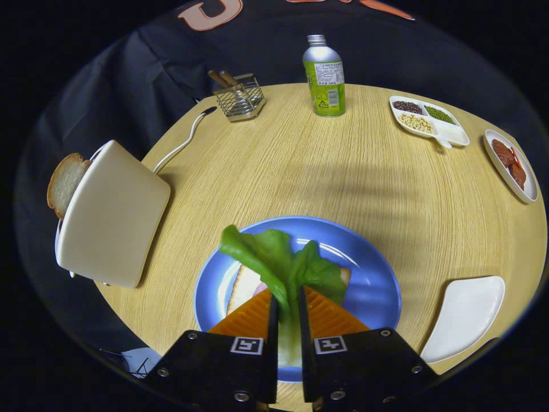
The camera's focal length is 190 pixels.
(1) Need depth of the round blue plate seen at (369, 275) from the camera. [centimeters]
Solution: 15.3
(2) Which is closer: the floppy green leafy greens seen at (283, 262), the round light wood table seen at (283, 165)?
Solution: floppy green leafy greens
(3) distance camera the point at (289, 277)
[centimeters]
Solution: 14.0
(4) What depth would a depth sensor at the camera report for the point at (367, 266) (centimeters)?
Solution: 15.6
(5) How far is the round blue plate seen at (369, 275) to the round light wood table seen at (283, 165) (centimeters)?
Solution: 21.2
